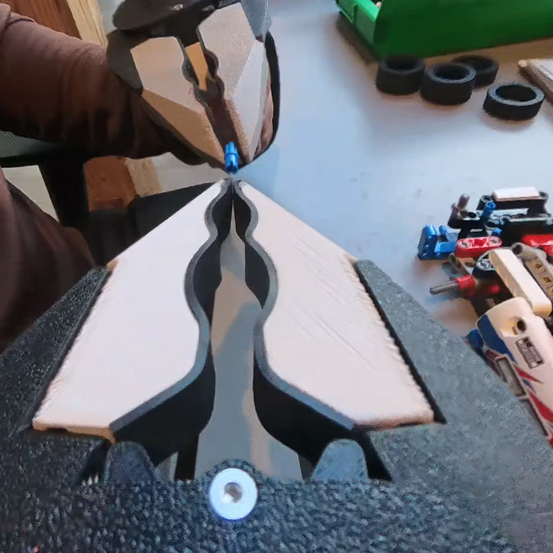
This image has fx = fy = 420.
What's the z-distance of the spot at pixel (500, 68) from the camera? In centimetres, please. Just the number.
41.9
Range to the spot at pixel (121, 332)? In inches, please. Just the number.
3.1
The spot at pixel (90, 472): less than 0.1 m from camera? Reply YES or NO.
YES
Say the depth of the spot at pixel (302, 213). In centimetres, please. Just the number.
30.5
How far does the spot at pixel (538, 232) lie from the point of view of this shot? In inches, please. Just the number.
9.6
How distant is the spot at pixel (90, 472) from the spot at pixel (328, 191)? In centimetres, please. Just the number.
28.2
